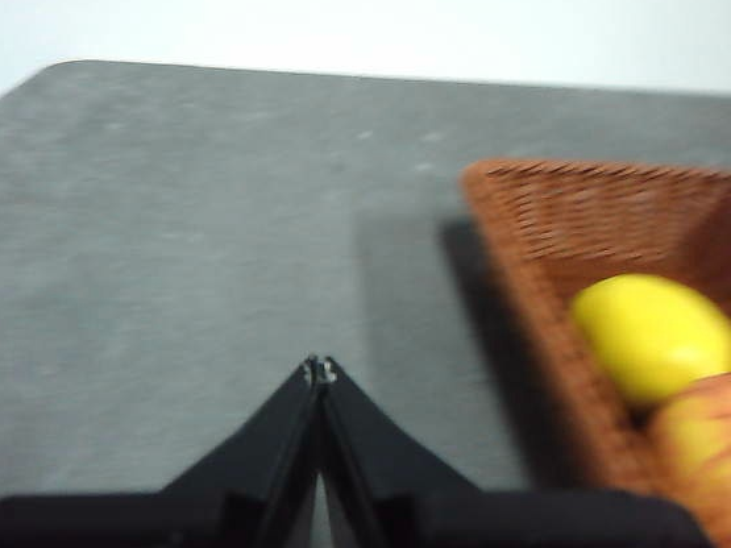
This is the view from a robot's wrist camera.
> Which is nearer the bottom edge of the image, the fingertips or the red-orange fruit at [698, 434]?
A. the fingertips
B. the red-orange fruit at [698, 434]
B
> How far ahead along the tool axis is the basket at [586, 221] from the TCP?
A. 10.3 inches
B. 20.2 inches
A
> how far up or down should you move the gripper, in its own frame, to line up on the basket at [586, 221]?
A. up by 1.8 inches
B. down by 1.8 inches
B
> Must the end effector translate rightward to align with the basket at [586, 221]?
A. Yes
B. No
A
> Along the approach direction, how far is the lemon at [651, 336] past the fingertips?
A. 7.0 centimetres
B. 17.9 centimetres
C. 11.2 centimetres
C
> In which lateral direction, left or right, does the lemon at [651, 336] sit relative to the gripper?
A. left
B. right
B
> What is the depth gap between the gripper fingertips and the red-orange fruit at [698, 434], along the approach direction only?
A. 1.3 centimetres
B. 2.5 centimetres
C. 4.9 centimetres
C
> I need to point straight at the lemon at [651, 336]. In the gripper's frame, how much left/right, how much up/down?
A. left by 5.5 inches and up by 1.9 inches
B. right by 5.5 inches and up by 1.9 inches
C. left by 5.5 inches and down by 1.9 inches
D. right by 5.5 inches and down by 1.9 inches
D
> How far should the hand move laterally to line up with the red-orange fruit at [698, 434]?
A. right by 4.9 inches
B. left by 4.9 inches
A
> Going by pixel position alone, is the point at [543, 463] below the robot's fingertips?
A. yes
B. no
A
